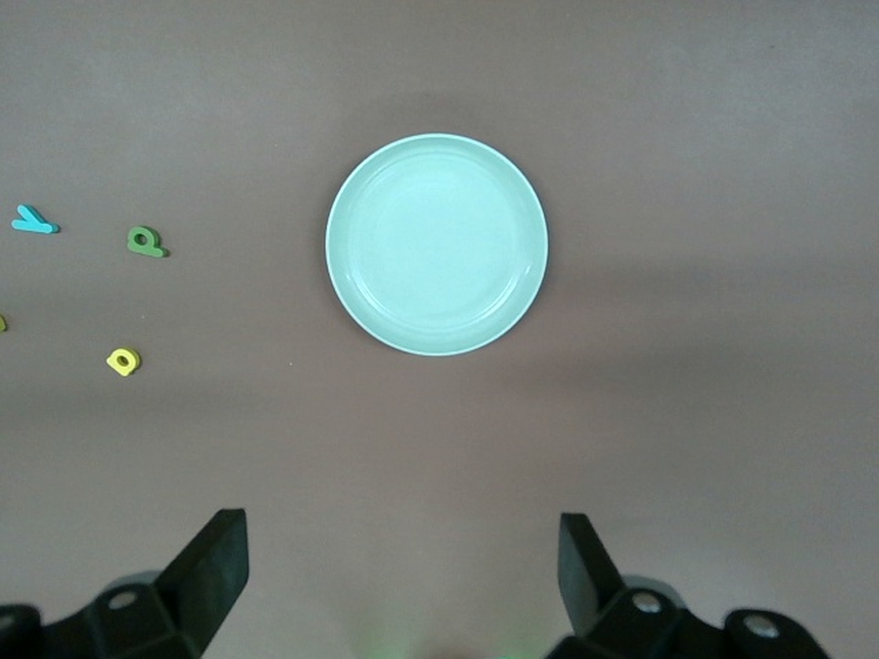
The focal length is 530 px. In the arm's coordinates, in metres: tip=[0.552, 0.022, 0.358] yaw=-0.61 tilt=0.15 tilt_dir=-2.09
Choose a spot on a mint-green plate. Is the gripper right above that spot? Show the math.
Mint-green plate: at (437, 225)
Spot straight below the gripper: (422, 296)
Error right in the image ≈ 0.015 m
Error up in the image ≈ 0.066 m
Image right, in the arm's axes = (cos(yaw), sin(yaw)) = (cos(-0.61), sin(-0.61)) = (0.820, -0.573)
Image up, in the arm's axes = (-sin(yaw), cos(yaw)) = (0.573, 0.820)
Move = error right * image right + error up * image up = 0.015 * (0.820, -0.573) + 0.066 * (0.573, 0.820) = (0.050, 0.046) m
Goal = tip + move = (0.552, 0.022) + (0.050, 0.046) = (0.602, 0.068) m
Length of the move = sqrt(0.050^2 + 0.046^2) = 0.068 m
Lined up (within 0.02 m)? 0.068 >= 0.02, so no
